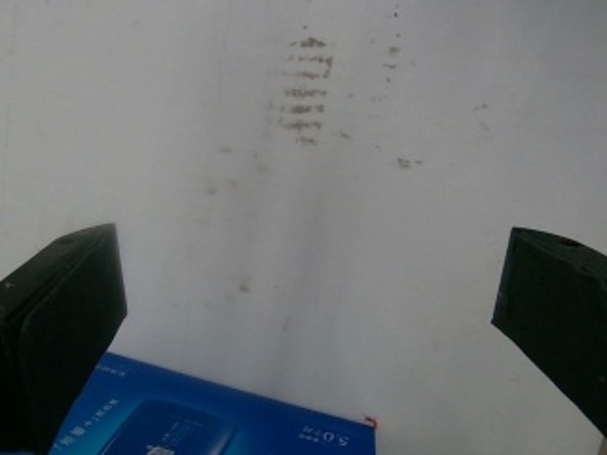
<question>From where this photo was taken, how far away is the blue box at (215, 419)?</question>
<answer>11 inches</answer>
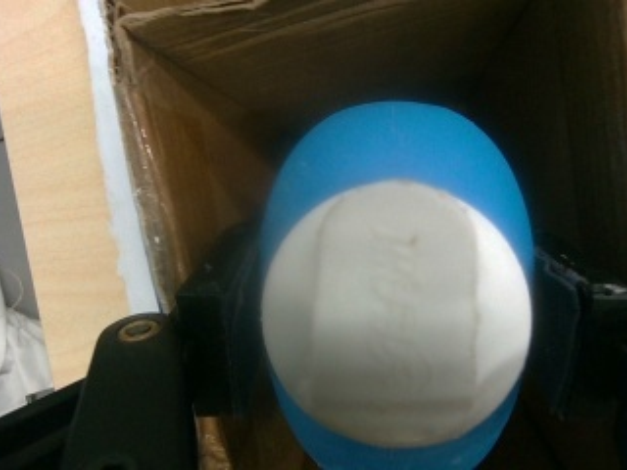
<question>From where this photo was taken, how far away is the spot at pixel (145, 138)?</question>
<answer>4 inches</answer>
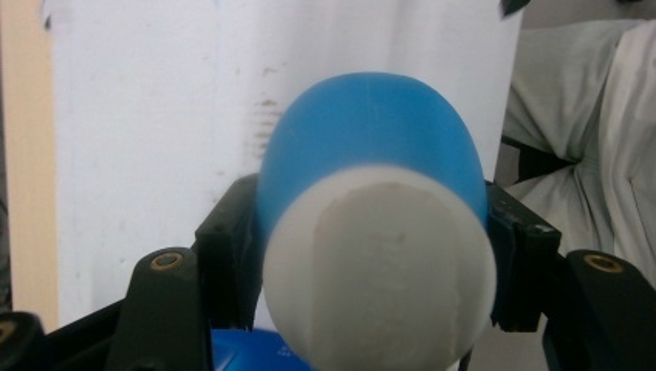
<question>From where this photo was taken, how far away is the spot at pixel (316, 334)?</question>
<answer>3 inches</answer>
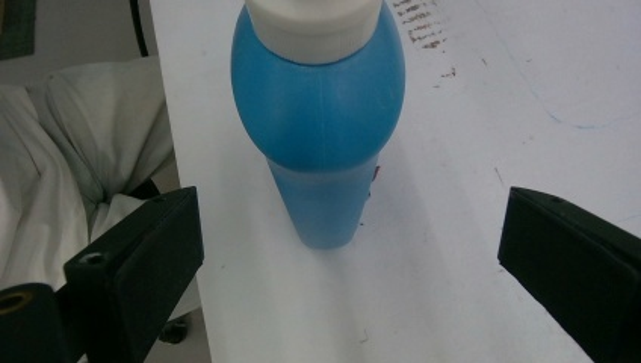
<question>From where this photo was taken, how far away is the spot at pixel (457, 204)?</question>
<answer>10 inches</answer>
